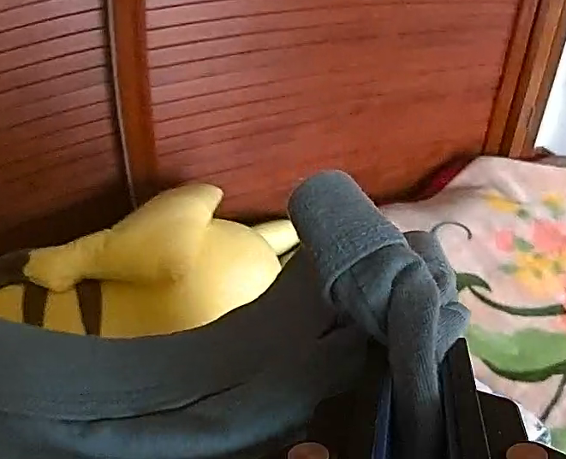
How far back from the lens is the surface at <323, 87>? It's roughly 78.1 cm from the lens.
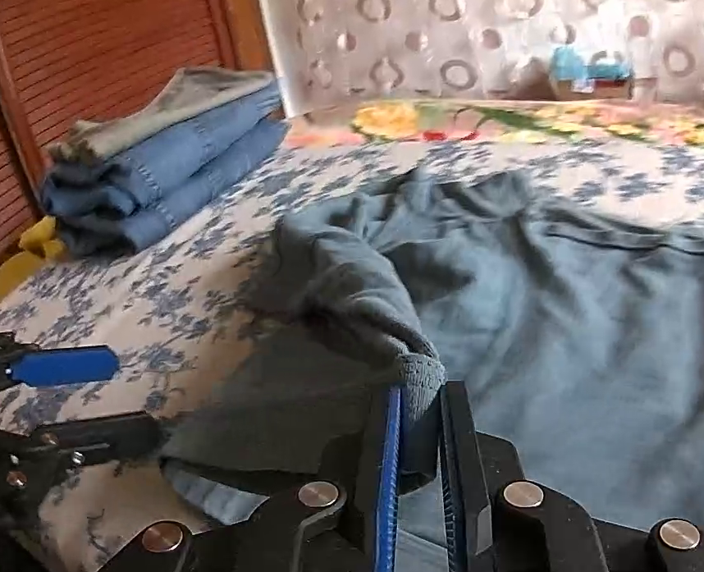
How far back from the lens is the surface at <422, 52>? It's roughly 197.0 cm from the lens.
